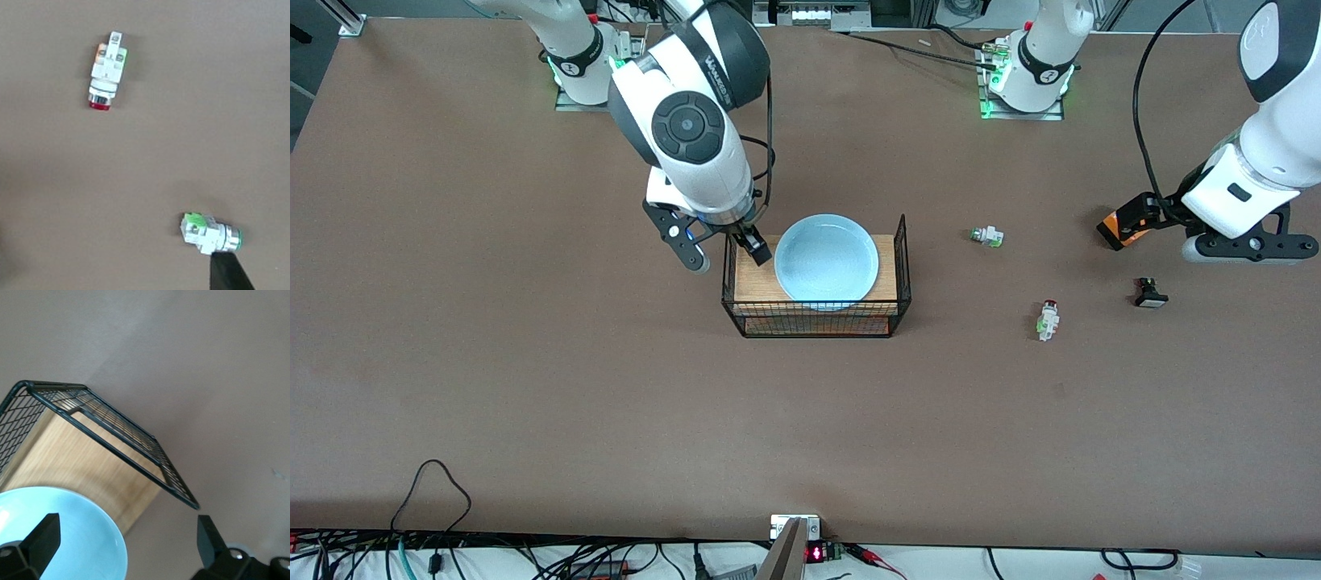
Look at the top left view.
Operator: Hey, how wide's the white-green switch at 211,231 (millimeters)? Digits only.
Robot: 35
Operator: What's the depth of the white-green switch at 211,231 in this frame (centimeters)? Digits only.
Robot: 50.6
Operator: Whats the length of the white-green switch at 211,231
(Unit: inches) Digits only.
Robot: 2.7
